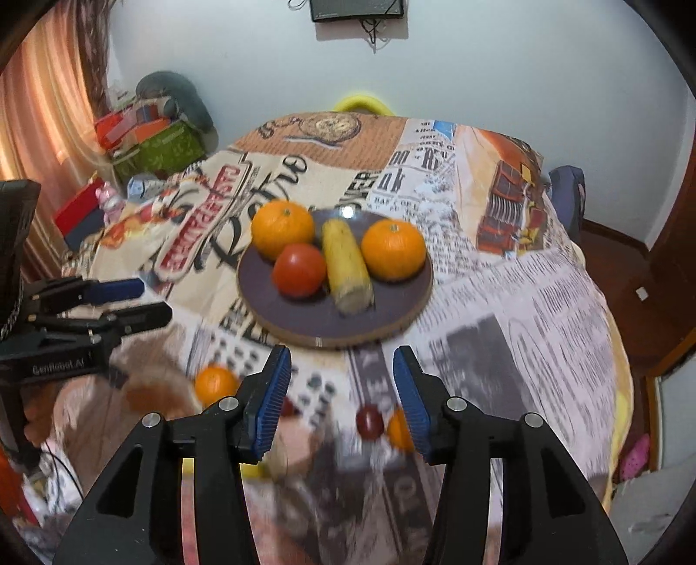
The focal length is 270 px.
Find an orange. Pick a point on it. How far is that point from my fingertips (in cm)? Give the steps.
Where the fingertips would meet: pixel (342, 361), depth ≈ 12.9 cm
Orange: pixel (281, 222), depth ≈ 25.1 cm
Ahead = object depth - fingertip depth = 25.1 - 12.9 = 12.2 cm
Right of the fingertips ≈ -5.8 cm
Down from the fingertips ≈ -9.9 cm
Total distance = √(ahead² + right² + down²) = √(12.2² + (-5.8)² + (-9.9)²) = 16.7 cm
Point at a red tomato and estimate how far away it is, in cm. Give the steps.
Position in the image: (300, 265)
Edges: (286, 296), (313, 246)
Span in pixels = √((313 - 286)² + (296 - 246)²) = 57 px
Physical span ≈ 5.0 cm
Depth = focal length × physical span / span in pixels = 270 × 5.0 / 57 = 23.7 cm
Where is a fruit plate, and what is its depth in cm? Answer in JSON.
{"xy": [312, 322], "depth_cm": 22.9}
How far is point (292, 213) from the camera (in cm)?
25.7
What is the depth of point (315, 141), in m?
0.466
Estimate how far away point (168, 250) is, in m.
0.311
